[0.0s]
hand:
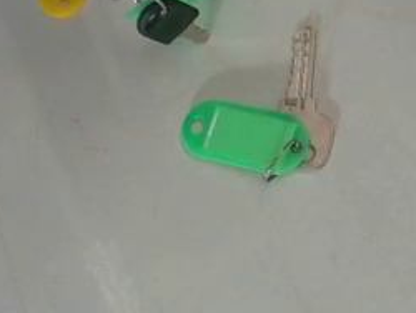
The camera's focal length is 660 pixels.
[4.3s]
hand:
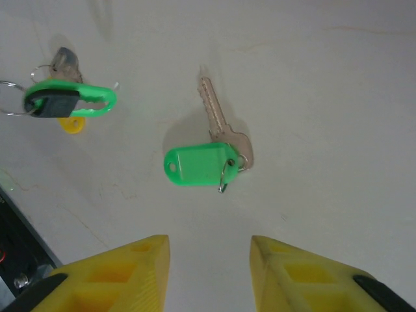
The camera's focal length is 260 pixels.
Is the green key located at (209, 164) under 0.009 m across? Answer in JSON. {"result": false}
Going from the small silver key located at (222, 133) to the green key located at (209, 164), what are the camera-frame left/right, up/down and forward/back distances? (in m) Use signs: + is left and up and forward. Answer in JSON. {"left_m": 0.007, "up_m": -0.016, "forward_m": 0.002}
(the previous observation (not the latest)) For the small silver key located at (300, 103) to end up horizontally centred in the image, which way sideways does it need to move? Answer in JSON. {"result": "left"}
